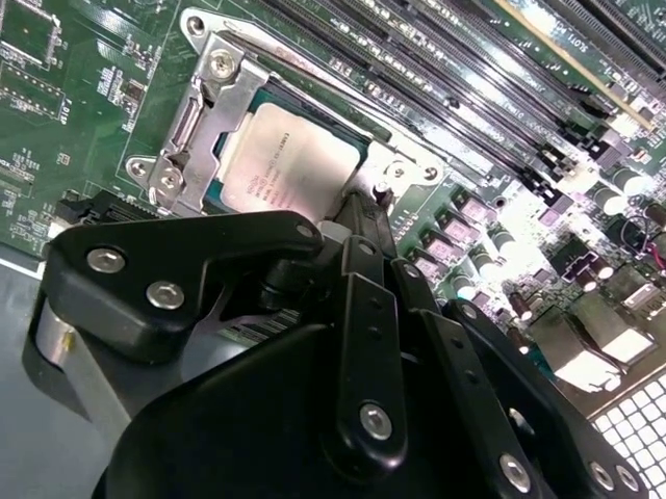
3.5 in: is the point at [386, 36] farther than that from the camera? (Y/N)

Y

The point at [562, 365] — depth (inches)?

It's 6.9 in away.

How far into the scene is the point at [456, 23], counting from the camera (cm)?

12.8 cm, roughly.

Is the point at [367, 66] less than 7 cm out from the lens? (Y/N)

N

